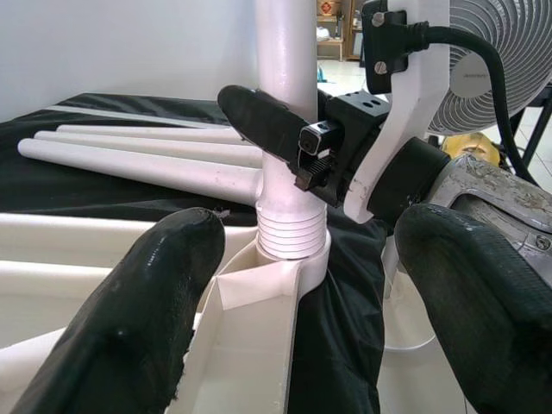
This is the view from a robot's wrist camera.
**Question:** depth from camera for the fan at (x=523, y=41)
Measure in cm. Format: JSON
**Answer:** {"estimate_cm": 47.9}

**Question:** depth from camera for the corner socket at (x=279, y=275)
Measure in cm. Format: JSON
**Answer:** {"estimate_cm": 22.4}

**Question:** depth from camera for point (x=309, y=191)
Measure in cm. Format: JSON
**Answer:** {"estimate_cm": 20.1}

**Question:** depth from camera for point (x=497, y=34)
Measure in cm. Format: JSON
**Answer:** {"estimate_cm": 48.6}

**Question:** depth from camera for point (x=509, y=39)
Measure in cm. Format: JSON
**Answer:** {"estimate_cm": 48.3}

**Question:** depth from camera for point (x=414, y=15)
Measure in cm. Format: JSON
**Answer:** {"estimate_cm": 13.8}

